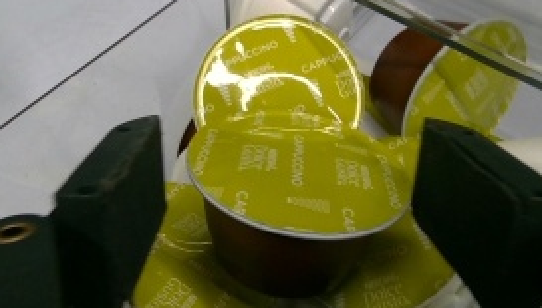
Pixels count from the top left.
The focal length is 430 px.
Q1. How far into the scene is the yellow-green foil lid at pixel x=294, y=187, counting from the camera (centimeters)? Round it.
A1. 9 cm

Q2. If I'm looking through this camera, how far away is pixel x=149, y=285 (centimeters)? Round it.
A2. 10 cm

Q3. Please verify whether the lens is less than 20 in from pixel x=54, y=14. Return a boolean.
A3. True

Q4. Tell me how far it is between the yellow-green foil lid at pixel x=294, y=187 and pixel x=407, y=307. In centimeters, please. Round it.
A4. 4 cm

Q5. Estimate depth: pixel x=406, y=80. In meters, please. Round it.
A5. 0.13 m

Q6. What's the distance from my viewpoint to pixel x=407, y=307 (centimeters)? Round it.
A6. 10 cm

